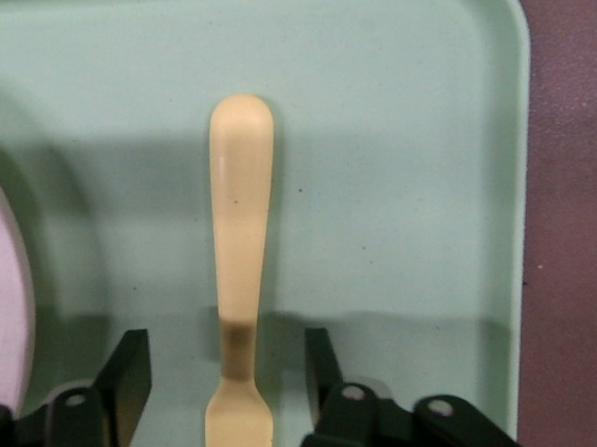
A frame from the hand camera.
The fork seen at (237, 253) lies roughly 36 mm from the fingertips.
